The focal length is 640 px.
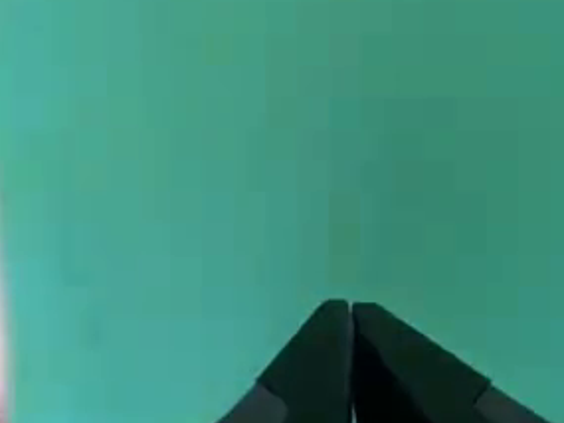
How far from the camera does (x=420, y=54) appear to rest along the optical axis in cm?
13.9

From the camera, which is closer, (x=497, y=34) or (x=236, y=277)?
(x=497, y=34)

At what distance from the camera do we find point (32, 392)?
0.174 meters

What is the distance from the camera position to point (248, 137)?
5.90 inches

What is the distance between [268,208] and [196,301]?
30 millimetres

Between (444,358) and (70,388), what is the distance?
0.399 feet

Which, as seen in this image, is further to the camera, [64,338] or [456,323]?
[64,338]

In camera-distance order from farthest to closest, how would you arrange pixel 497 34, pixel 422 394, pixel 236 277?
pixel 236 277
pixel 497 34
pixel 422 394

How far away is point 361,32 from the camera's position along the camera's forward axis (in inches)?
5.57

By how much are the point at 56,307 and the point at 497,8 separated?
0.129 meters

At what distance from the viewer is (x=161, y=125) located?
154 millimetres

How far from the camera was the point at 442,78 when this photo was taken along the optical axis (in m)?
0.139

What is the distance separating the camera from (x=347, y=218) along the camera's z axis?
0.148 metres

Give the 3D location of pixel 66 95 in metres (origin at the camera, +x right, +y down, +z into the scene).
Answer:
(-0.053, -0.028, 0.159)

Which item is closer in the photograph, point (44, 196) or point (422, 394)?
point (422, 394)

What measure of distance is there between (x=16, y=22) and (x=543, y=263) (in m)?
0.137

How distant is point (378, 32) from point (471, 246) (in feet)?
0.169

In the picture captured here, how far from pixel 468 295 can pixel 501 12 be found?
0.062 m

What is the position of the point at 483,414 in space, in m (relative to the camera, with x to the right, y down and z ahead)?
(0.022, 0.022, 0.067)

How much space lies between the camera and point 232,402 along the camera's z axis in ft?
0.529

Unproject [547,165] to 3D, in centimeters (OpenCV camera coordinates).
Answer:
(5.7, -1.0, 13.7)

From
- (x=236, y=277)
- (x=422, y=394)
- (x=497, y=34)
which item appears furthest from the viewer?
(x=236, y=277)

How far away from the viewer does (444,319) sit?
14.6 cm
